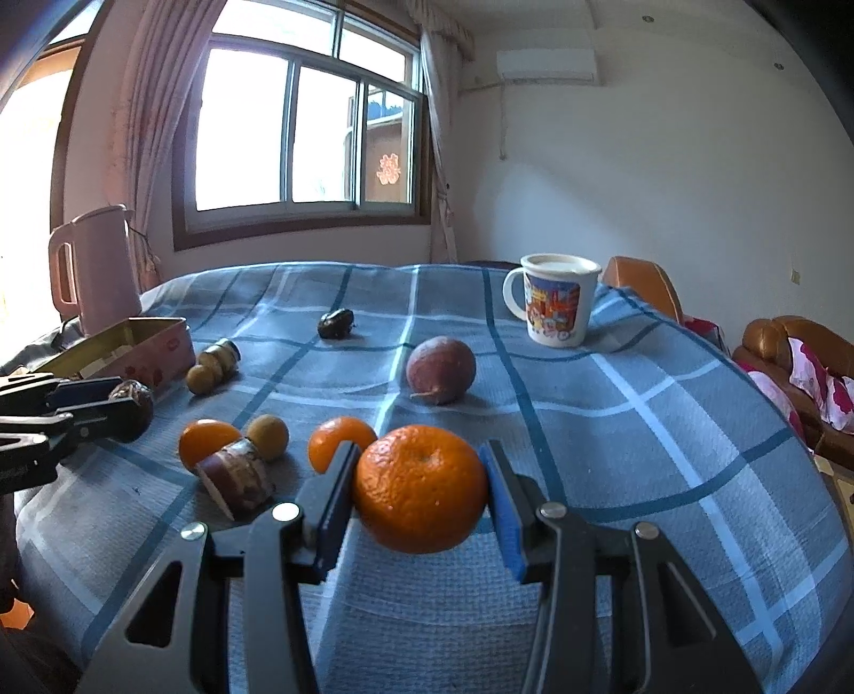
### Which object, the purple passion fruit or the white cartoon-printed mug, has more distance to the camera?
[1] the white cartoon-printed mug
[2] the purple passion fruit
[1]

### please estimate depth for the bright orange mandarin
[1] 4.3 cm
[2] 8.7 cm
[2]

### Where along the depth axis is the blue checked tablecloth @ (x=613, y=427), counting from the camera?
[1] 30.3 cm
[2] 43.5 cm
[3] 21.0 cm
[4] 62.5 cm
[3]

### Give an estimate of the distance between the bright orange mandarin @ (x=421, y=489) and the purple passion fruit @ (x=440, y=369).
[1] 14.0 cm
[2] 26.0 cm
[1]

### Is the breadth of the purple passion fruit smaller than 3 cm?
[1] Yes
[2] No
[2]

